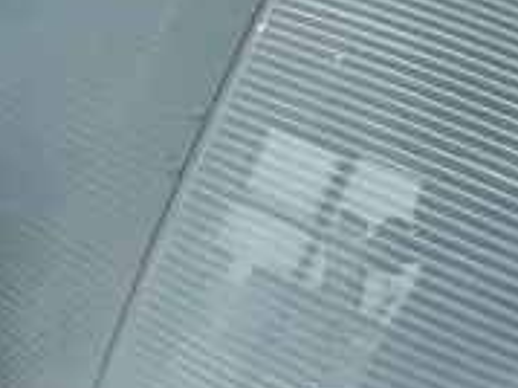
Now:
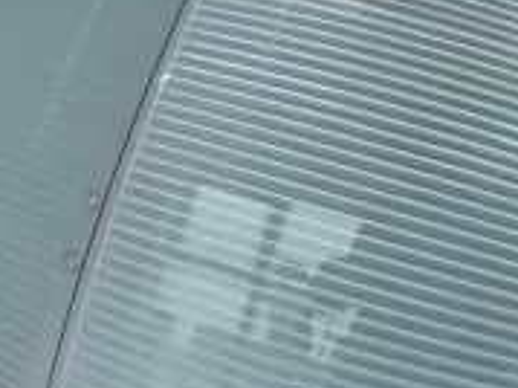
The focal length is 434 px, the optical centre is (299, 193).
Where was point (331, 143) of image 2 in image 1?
[414, 104]
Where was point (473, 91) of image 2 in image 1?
out of view
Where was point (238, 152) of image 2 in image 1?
[329, 95]
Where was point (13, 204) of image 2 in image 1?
[108, 126]
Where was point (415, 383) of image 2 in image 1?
[471, 333]
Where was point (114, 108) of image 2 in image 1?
[212, 44]
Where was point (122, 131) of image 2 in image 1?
[219, 66]
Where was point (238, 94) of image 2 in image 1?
[333, 40]
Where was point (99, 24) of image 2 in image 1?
out of view
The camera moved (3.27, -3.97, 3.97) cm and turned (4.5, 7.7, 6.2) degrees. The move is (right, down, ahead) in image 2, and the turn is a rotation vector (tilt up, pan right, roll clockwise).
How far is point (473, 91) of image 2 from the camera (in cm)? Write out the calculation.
Same point in image 1: out of view, so can't triangulate
Estimated depth ≈ 66.2 cm
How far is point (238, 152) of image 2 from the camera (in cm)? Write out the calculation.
Same point in image 1: (329, 95)
Lens distortion: small
Corrected for the turn = (329, 95) rotated by (-4.5, -7.7, -6.2) degrees = (262, 131)
Disparity in x = 262 - 238 = 24 px
Pixels from centre = 262 - 299 = -37 px
Depth = (focal length · move right - pixels from centre · move ahead) / disparity = (434 · 3.27 - (-37) · 3.97) / 24 = (1419.18 - (-146.89)) / 24 = 1566.07 / 24 = 65.3 cm
